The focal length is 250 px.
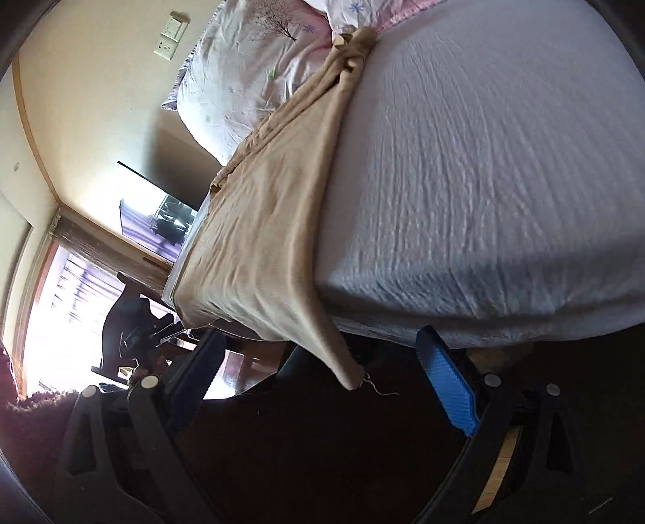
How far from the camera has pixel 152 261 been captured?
9.545ft

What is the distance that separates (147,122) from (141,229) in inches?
89.25

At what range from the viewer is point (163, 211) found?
7.897 ft

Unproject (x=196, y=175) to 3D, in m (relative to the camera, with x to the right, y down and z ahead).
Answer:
(-0.604, -0.424, 1.038)

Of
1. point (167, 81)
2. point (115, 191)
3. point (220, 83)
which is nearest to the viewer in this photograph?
point (220, 83)

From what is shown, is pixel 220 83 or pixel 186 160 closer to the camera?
pixel 220 83

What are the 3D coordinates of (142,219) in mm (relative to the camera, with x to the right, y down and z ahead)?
(-2088, -517, 2323)

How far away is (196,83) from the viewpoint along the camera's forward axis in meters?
0.445

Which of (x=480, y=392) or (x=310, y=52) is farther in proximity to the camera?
(x=310, y=52)

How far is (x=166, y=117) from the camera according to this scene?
0.716 m

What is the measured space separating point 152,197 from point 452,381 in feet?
9.204

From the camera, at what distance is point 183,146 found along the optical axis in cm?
86.9

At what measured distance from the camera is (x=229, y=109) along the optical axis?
477 millimetres

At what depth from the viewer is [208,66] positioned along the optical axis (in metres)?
0.393

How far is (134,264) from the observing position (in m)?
2.896

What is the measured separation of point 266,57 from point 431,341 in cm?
55.2

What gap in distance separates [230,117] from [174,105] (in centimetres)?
35.0
